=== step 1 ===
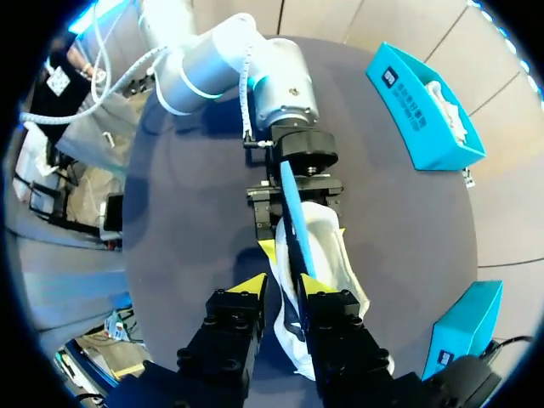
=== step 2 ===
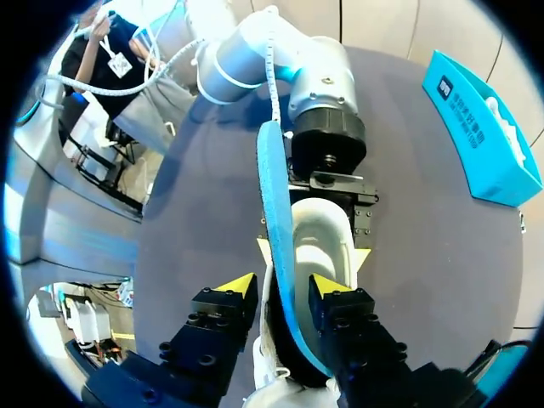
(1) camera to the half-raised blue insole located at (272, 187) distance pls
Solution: Estimated at 7.9 cm.
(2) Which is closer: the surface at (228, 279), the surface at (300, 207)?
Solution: The surface at (300, 207) is in front.
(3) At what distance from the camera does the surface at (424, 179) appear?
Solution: 22.7 cm.
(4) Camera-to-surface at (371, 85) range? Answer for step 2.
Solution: It's about 31.5 cm away.
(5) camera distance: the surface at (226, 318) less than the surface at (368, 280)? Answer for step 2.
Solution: yes
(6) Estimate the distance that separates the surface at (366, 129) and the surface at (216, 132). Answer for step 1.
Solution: Best guess: 31.6 cm.
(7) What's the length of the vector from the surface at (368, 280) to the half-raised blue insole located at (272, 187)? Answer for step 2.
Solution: Around 19.1 cm, point to point.
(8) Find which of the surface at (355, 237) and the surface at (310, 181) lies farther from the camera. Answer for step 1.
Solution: Farther: the surface at (355, 237)
